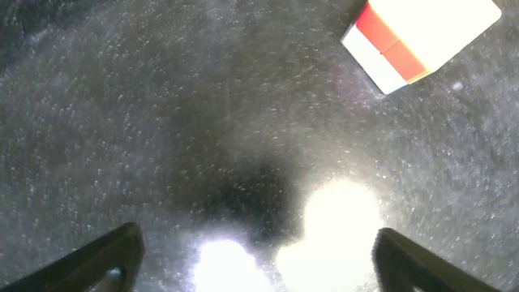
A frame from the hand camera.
In the gripper's forward direction, the gap from the tips to the puzzle cube at (426, 36) measures 3.2 in.
Lining up the fingers on the puzzle cube at (426, 36) means moving them 3.5 in right and 2.4 in up.
